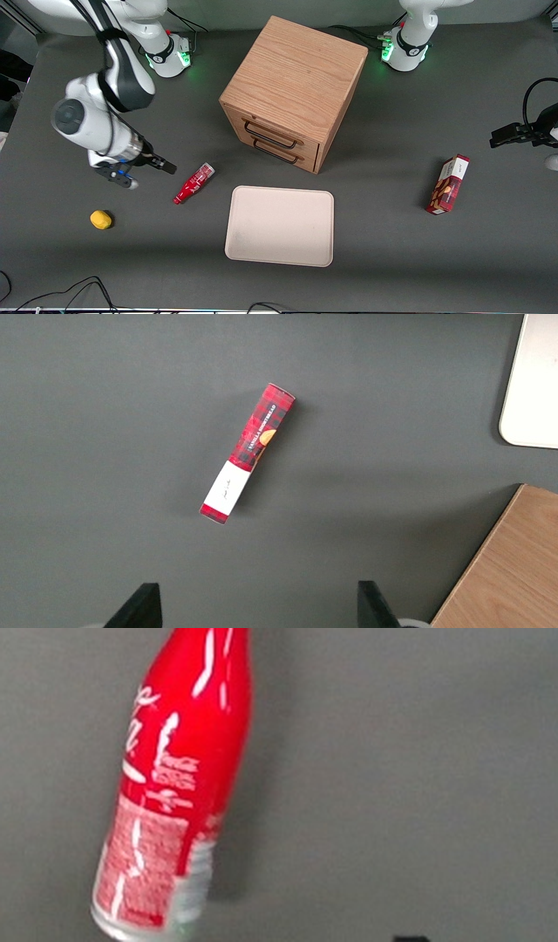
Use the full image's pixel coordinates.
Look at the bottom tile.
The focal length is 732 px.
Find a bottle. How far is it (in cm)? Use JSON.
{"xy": [169, 797], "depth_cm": 30.4}
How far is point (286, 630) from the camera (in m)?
0.340
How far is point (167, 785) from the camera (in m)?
0.303
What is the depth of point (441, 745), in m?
0.346
